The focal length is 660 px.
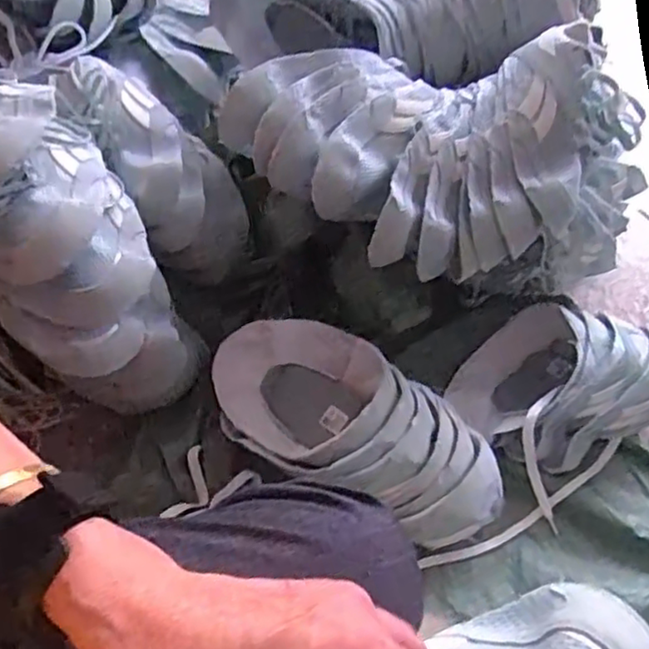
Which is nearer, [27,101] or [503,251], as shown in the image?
[27,101]

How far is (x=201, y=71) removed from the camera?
94.3 centimetres

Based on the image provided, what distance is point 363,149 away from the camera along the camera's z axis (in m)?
0.660

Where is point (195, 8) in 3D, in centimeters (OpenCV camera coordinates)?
(-19.8, -48.2, 100.1)

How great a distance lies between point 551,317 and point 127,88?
622mm

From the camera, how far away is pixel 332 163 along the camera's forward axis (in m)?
0.637

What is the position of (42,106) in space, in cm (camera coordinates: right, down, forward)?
(-26.7, -20.6, 61.8)

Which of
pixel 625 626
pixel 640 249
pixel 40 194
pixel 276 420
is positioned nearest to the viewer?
pixel 625 626

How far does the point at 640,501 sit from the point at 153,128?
0.738m

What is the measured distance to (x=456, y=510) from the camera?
711 millimetres

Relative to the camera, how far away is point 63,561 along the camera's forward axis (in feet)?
0.765

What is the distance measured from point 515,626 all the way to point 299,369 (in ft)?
1.548

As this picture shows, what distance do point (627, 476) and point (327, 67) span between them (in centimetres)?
62.0

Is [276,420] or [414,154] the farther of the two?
[276,420]

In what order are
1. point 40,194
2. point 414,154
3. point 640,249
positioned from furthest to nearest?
1. point 640,249
2. point 414,154
3. point 40,194

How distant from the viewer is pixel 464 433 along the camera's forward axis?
754 millimetres

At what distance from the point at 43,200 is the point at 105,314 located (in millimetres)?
118

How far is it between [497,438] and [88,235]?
536mm

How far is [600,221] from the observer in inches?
32.17

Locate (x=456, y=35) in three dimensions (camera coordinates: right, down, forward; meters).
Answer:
(0.152, -0.333, 0.757)

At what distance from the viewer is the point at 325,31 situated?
2.715 ft

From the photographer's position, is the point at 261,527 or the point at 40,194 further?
the point at 40,194

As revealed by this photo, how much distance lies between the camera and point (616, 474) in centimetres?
83.7
